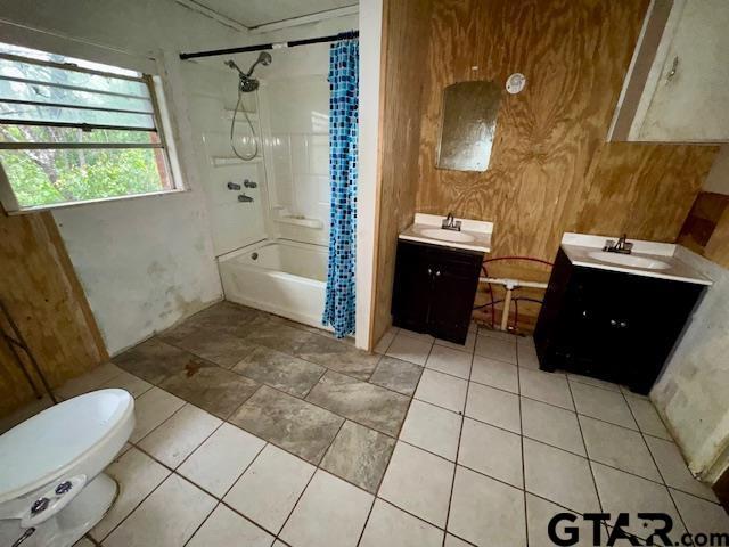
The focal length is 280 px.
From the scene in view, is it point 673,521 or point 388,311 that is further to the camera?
point 388,311

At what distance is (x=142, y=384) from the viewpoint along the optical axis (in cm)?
183

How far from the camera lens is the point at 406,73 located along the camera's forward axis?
5.73 ft

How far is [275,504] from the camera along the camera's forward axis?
4.08ft

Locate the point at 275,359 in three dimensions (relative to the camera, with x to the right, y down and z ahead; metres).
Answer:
(-0.65, 0.63, 2.06)

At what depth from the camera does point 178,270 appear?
2355 mm

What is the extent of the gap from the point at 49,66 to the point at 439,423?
296 centimetres

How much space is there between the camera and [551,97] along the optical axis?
189 cm

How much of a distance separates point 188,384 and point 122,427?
69 cm

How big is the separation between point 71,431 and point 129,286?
116cm

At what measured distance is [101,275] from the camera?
1.89 meters

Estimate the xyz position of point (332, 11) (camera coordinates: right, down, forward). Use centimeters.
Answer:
(-26, -205, 223)

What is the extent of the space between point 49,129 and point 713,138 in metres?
3.51

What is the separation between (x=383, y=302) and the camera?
7.22 ft

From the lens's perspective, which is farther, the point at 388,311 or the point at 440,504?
the point at 388,311

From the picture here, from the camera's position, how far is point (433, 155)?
2.29 metres

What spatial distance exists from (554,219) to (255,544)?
101 inches

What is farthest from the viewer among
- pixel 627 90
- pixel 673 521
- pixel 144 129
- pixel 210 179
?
pixel 210 179

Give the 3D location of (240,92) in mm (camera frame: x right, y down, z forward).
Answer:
(-1128, -1648, 2586)

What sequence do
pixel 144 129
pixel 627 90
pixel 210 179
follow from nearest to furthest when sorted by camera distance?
pixel 627 90, pixel 144 129, pixel 210 179

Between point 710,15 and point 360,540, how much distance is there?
273cm

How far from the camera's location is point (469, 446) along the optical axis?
1.50 m

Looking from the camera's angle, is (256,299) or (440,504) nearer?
(440,504)
